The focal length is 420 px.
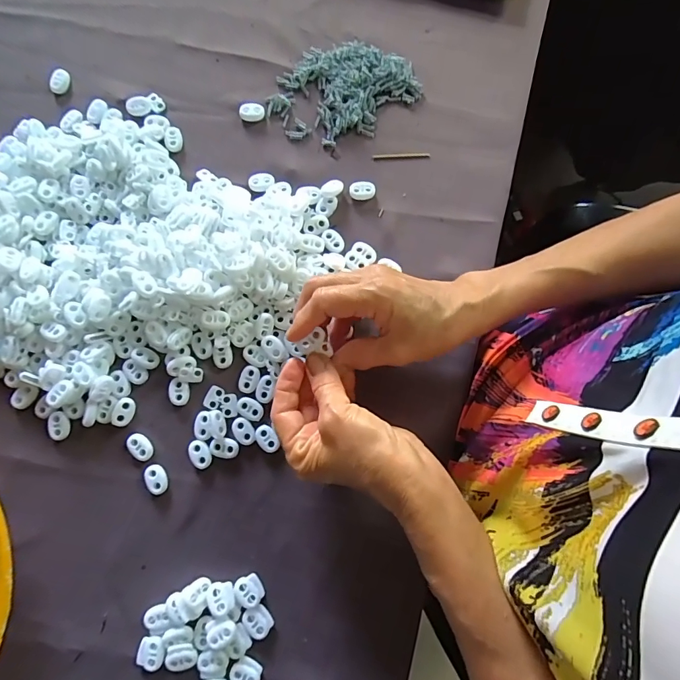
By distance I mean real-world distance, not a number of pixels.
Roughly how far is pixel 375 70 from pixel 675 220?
274 mm

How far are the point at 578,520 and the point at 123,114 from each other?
465 mm

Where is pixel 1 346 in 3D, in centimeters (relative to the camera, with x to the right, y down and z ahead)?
(-26.6, 0.5, 33.3)

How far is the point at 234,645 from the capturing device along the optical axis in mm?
310

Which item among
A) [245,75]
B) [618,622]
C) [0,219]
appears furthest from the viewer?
[245,75]

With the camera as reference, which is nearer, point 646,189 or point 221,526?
point 221,526

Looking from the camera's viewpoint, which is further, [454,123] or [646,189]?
[646,189]

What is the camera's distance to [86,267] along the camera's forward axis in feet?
1.14

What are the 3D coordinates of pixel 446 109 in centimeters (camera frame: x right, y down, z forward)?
(9.8, -21.2, 39.0)

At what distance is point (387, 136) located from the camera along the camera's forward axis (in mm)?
387

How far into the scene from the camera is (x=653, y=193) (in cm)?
88.0

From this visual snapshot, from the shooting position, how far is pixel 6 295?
333 mm

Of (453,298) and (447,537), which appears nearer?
(447,537)

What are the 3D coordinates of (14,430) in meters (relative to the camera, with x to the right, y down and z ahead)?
(-0.259, 0.072, 0.339)

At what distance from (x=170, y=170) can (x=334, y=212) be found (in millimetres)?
148

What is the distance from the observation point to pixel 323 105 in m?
0.39

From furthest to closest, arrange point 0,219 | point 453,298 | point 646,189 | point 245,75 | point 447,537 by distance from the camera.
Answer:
point 646,189, point 245,75, point 0,219, point 453,298, point 447,537

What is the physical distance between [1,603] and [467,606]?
11.90 inches

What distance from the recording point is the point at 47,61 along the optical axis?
39.5cm

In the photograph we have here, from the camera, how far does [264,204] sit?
1.188 feet

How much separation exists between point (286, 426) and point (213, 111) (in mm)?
299

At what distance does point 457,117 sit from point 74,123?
34.6cm

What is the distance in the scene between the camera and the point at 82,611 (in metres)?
0.32
